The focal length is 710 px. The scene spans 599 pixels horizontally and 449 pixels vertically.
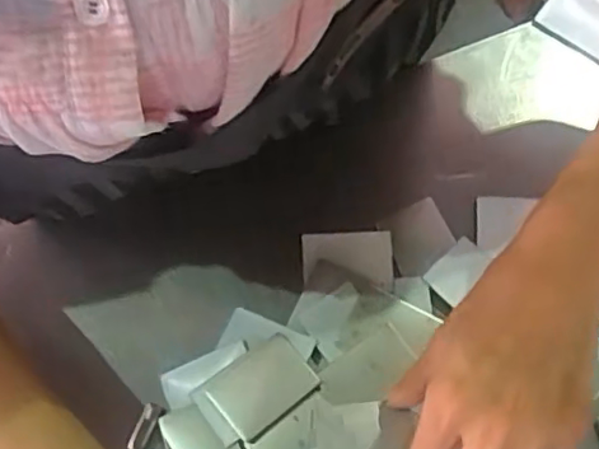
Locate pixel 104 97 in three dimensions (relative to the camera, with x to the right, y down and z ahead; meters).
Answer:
(-0.060, -0.038, 0.227)

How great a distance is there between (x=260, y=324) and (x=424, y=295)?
88 mm

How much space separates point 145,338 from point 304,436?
100 mm

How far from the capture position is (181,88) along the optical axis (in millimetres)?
257

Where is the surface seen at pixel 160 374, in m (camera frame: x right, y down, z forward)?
(-0.072, 0.079, 0.366)

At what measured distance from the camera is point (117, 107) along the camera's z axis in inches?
9.01

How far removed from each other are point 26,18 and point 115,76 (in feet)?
0.098

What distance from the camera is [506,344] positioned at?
272 millimetres

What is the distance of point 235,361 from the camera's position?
0.362 m

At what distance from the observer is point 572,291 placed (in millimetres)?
276

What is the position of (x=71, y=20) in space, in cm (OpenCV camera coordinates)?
(-6.8, -6.0, 22.4)

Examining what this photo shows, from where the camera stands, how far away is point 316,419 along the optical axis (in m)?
0.344

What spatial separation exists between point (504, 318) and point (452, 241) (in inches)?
4.52

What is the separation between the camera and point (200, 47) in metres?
0.236

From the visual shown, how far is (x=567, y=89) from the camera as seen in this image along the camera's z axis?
426 mm

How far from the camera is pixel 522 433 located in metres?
0.266
